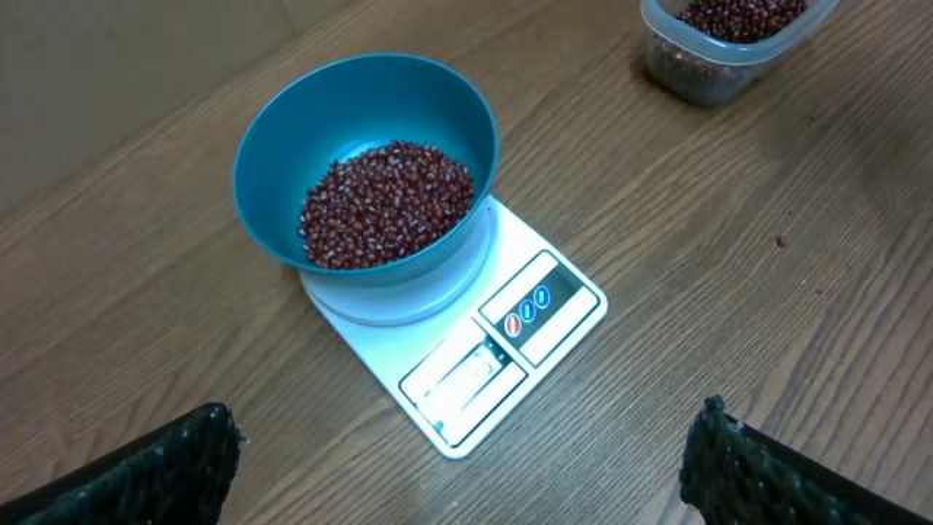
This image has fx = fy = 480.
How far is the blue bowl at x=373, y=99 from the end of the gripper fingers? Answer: Around 308 mm, I'd say.
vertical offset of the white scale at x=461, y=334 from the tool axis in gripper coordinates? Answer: Move 112 mm down.
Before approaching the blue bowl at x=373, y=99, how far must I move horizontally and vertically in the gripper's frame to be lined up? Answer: Shift 71 mm left and 27 mm up.
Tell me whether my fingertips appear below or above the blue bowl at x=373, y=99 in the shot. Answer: The fingertips appear below the blue bowl at x=373, y=99 in the shot.
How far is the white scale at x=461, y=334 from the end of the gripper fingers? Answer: Around 226 mm, I'd say.
